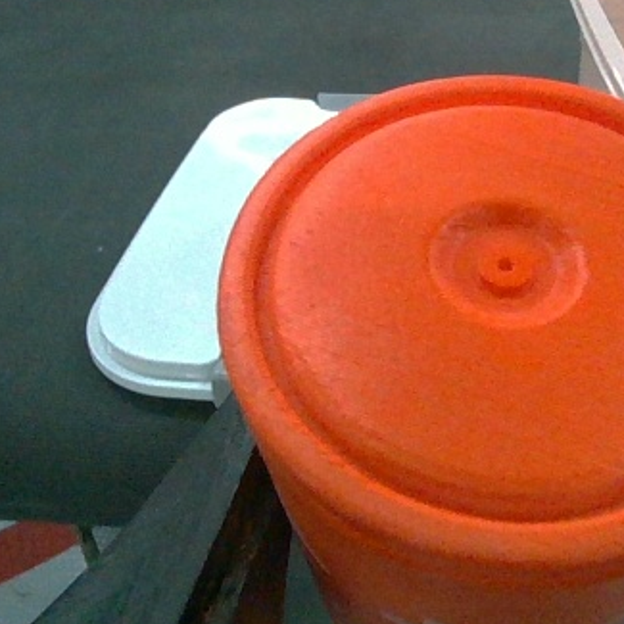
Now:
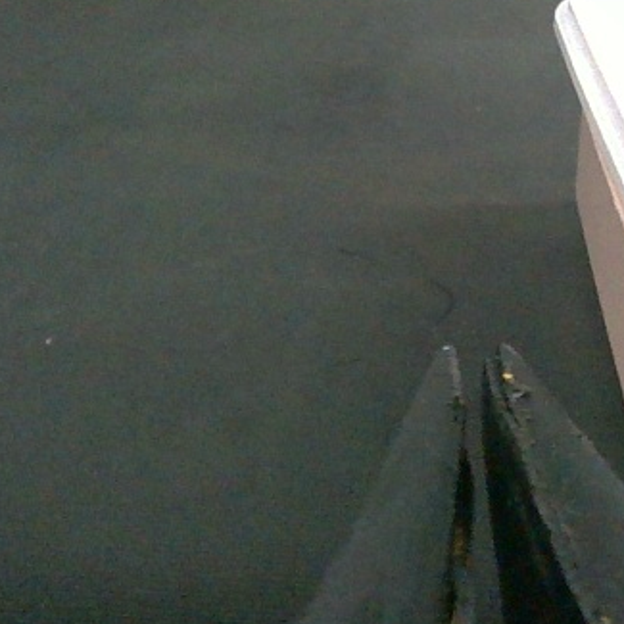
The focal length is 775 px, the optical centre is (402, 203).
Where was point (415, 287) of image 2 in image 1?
hidden
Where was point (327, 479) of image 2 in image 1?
hidden
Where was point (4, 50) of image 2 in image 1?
[38, 20]
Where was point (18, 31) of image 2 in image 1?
[49, 4]
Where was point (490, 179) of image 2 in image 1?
hidden
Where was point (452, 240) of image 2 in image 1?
hidden
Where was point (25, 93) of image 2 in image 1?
[61, 54]
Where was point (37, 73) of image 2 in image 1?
[70, 39]
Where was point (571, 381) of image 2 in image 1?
hidden
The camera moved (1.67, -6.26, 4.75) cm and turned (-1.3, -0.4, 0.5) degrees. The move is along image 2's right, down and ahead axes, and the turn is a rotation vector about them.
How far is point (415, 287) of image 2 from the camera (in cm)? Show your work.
Same point in image 1: hidden, so can't triangulate
Estimated depth ≈ 49.6 cm
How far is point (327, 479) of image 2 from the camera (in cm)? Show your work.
Same point in image 1: hidden, so can't triangulate
Estimated depth ≈ 37.6 cm
